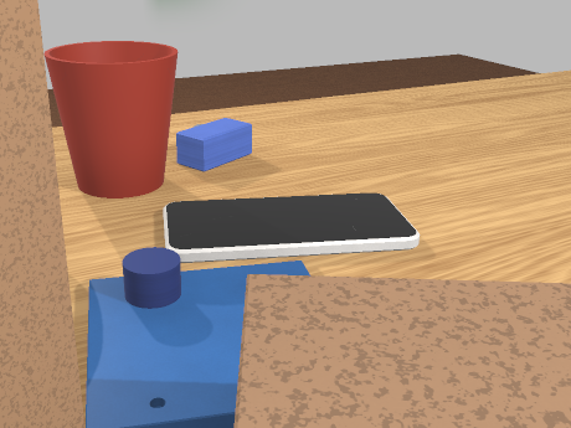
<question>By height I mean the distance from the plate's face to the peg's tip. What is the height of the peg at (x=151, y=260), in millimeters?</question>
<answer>Around 18 mm.</answer>
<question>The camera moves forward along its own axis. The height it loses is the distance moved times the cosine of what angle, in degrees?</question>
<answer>Around 66°.</answer>
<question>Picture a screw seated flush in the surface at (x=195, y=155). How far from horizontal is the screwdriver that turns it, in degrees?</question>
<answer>Around 0°.</answer>
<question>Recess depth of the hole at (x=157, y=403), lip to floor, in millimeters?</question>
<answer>Around 4 mm.</answer>
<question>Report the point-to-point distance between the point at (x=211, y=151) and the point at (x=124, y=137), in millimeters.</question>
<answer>Around 85 mm.</answer>
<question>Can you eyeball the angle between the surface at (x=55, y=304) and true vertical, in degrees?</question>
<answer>Around 0°.</answer>
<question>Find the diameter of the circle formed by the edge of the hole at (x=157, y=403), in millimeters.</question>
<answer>Around 6 mm.</answer>
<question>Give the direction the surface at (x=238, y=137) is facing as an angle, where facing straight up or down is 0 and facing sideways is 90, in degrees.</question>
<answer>Around 89°.</answer>
